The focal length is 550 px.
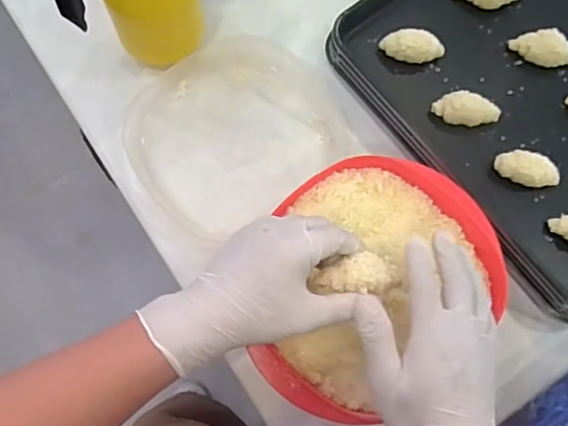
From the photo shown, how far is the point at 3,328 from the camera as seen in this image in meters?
1.533

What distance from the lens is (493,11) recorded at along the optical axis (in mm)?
643

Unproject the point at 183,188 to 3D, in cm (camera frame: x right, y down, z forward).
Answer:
(-10.8, -2.6, 59.3)

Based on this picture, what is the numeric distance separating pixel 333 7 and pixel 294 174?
212 millimetres

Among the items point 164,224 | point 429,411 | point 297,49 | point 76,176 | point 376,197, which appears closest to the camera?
point 429,411

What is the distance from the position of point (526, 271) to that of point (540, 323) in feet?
0.245

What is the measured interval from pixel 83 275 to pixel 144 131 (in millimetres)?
1101

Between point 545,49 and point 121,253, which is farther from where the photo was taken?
point 121,253

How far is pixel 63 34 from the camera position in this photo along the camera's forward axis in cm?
63.0

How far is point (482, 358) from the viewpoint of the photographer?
15.61 inches

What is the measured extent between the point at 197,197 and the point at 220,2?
241mm

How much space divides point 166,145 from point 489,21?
0.388 metres

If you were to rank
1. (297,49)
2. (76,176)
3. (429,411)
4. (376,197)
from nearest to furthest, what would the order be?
(429,411)
(376,197)
(297,49)
(76,176)

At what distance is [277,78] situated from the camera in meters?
0.635

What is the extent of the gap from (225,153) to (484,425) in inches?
14.59

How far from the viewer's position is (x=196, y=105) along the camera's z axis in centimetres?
61.6

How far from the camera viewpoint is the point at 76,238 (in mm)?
1568

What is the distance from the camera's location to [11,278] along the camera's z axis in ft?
5.081

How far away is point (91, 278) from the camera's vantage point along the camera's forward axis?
1570mm

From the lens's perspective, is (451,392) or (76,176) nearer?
(451,392)

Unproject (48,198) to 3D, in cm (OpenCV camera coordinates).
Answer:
(-68.2, -4.3, 157.2)

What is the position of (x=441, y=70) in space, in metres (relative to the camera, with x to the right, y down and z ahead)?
(0.171, -0.156, 0.616)
